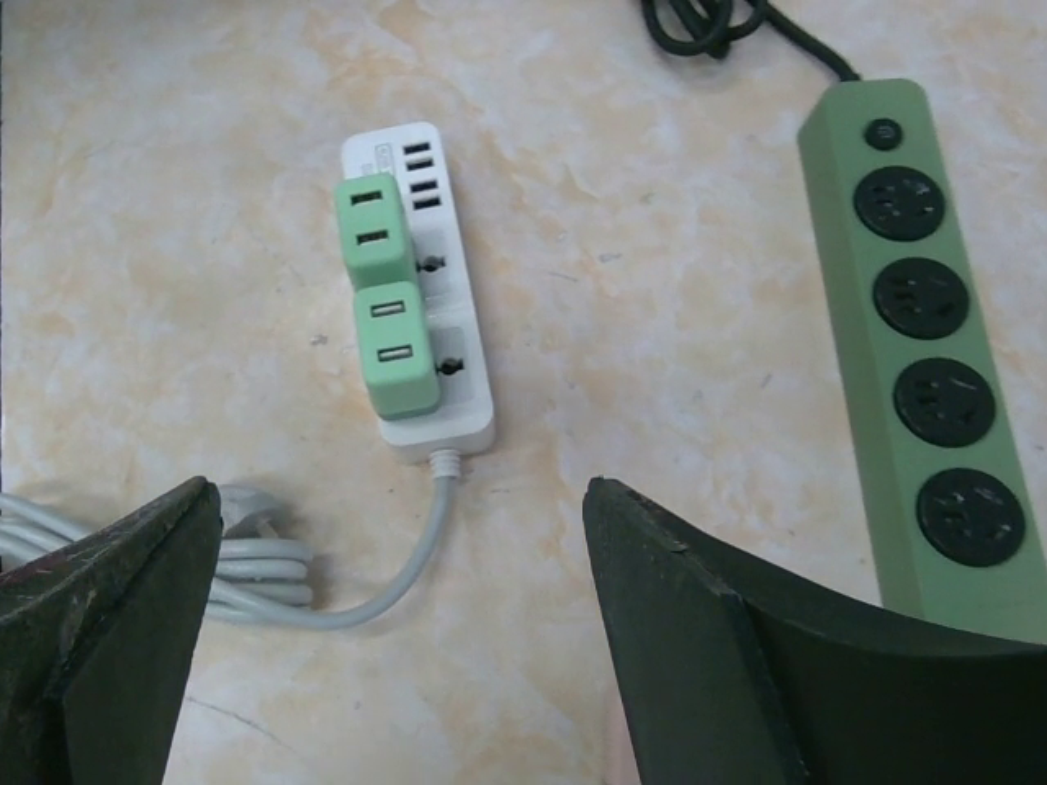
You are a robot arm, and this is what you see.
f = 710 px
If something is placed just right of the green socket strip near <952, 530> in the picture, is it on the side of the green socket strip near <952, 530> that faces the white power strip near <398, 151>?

No.

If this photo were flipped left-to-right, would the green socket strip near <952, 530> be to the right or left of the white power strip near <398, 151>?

Left.

